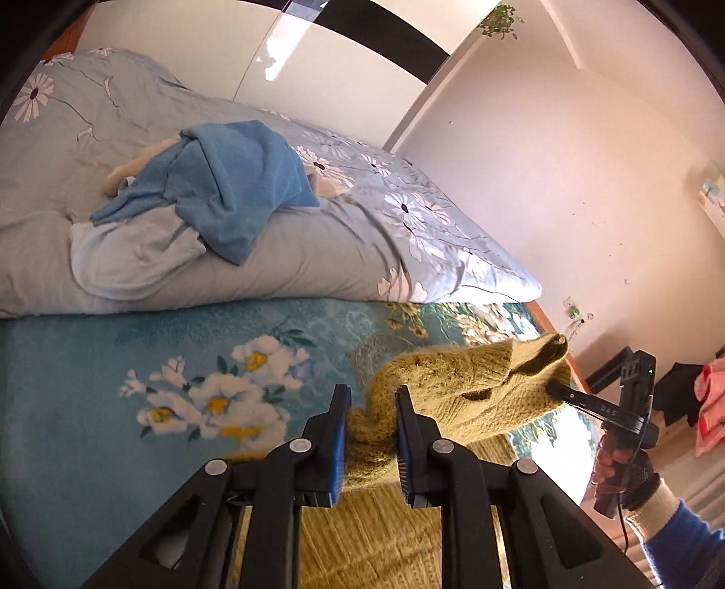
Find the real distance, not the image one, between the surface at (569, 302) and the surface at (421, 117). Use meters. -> 2.69 m
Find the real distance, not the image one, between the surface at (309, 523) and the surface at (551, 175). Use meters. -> 2.56 m
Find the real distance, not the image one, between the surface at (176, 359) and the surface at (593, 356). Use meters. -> 2.32 m
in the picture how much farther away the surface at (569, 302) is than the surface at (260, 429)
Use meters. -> 1.44 m
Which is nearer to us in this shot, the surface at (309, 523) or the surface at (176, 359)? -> The surface at (309, 523)
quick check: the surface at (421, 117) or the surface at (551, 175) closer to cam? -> The surface at (551, 175)
